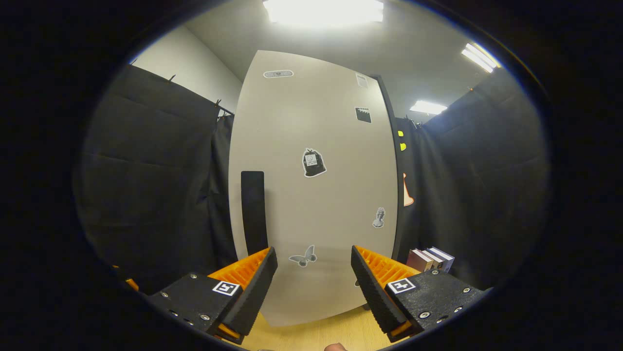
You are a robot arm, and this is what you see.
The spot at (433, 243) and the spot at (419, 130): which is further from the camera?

The spot at (419, 130) is the farther one.

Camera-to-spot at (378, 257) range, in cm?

9.9 cm from the camera.

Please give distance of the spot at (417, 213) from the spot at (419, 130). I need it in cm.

Looks like 27.8 cm.

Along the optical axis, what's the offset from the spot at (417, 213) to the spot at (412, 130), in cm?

6.4 cm behind.

